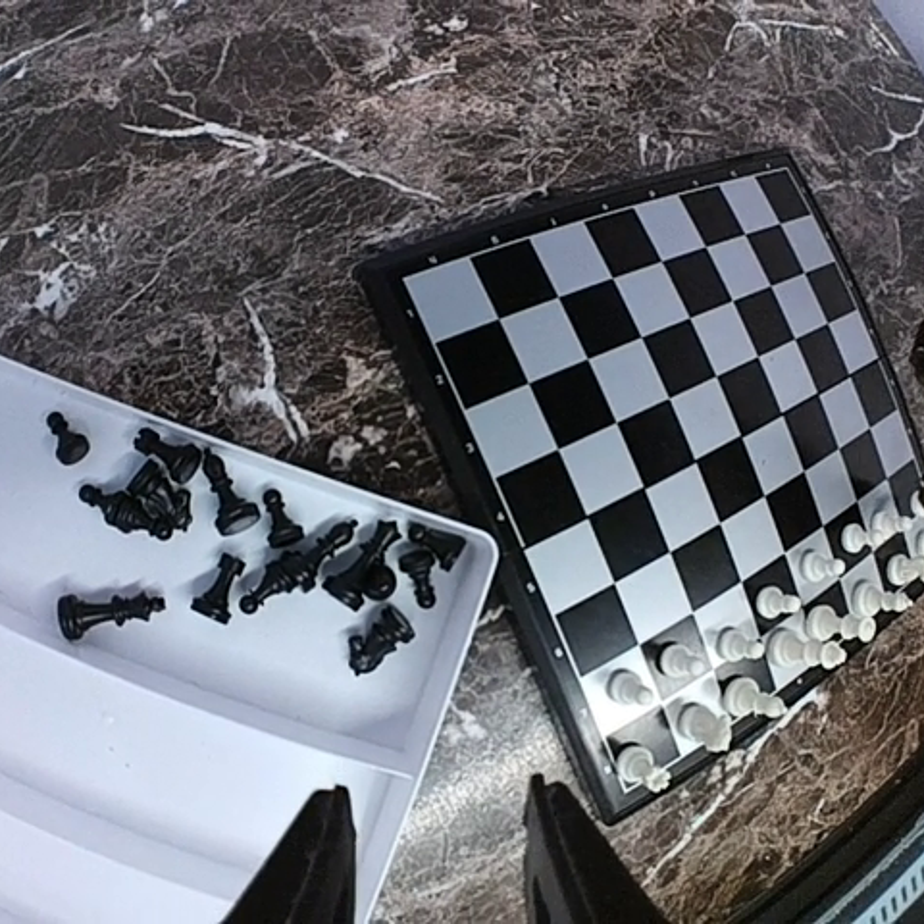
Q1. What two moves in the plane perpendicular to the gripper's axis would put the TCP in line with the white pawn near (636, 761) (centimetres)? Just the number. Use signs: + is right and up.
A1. 9, -14

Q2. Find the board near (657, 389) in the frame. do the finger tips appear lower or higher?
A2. lower

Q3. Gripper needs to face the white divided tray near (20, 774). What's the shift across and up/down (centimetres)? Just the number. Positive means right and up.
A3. -19, -14

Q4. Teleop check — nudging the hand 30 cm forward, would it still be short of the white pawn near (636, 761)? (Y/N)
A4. N

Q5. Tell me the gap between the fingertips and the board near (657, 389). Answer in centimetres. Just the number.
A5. 25

